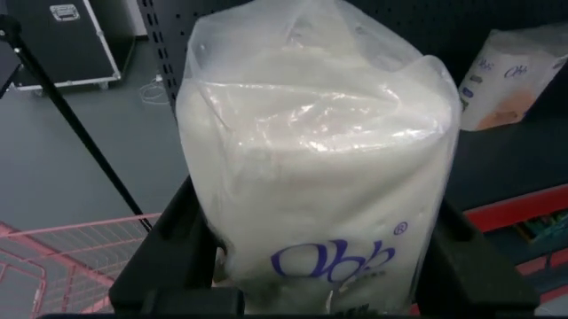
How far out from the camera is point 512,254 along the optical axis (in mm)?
783

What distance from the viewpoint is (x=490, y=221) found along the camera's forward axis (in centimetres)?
41.4

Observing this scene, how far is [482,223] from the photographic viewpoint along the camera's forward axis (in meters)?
0.411

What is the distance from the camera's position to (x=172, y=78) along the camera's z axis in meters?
0.457
